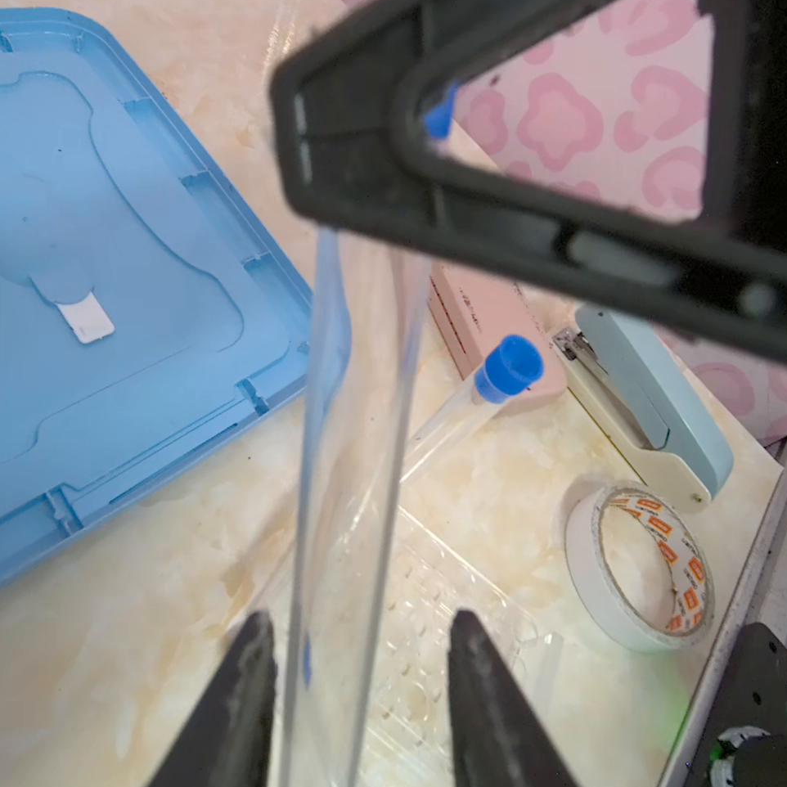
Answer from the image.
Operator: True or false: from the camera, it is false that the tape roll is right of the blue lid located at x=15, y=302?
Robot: False.
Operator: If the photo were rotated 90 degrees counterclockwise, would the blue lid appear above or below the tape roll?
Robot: Below.
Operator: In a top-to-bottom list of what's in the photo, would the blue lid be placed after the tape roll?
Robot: No.
